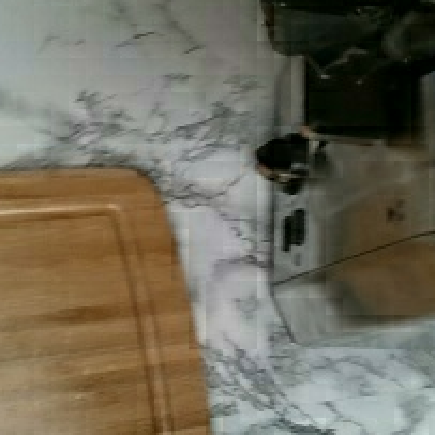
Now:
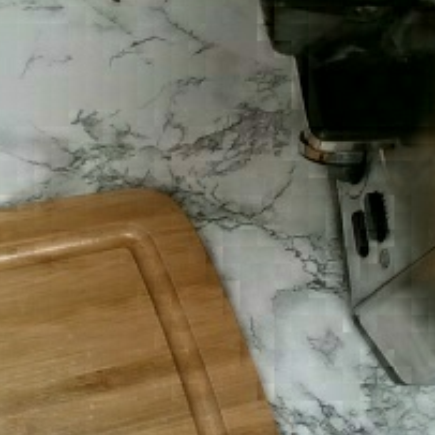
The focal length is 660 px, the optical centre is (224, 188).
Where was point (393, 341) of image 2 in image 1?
[295, 315]
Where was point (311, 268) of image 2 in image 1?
[247, 246]
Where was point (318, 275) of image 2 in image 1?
[251, 252]
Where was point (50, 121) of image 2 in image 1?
[58, 95]
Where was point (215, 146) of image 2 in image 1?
[189, 136]
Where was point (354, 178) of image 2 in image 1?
[291, 191]
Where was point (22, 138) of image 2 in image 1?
[33, 107]
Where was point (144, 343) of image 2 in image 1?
[113, 291]
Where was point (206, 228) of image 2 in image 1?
[172, 203]
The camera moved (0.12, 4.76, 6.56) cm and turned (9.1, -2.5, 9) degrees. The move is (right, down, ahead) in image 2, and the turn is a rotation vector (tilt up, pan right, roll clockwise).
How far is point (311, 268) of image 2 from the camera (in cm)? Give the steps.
In image 1: (247, 246)
Lens distortion: small
Without the rotation = (247, 246) rotated by (-9.1, 2.5, -9) degrees = (294, 347)
Disparity in y = 347 - 268 = 79 px
Pixels from centre = 347 - 188 = 159 px
Depth = (focal length * move down - pixels from centre * move ahead) / disparity = (660 * 4.76 - 159 * 6.56) / 79 = (3141.6 - 1043.04) / 79 = 2098.56 / 79 = 26.6 cm
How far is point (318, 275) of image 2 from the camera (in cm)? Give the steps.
In image 1: (251, 252)
Lens distortion: small
Without the rotation = (251, 252) rotated by (-9.1, 2.5, -9) degrees = (299, 353)
Disparity in y = 353 - 275 = 78 px
Pixels from centre = 353 - 188 = 165 px
Depth = (focal length * move down - pixels from centre * move ahead) / disparity = (660 * 4.76 - 165 * 6.56) / 78 = (3141.6 - 1082.4) / 78 = 2059.2 / 78 = 26.4 cm
